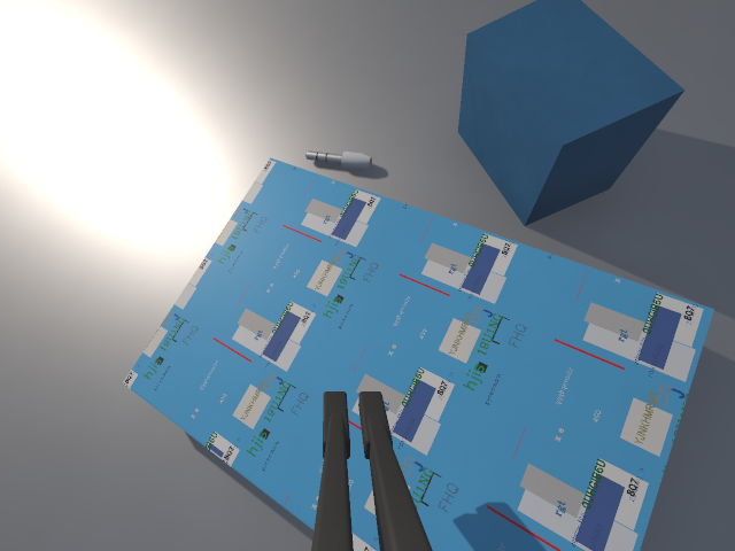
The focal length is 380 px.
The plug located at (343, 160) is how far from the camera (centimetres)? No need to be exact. Somewhere near 27 centimetres.
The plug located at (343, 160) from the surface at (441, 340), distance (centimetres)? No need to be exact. About 15 centimetres, straight-line.
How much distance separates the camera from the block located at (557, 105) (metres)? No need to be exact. Depth: 0.18 metres.
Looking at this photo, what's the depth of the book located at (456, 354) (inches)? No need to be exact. I'd estimate 7 inches.
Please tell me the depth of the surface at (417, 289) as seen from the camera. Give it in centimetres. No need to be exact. The surface at (417, 289) sits about 20 centimetres away.
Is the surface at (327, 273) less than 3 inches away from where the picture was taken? nope
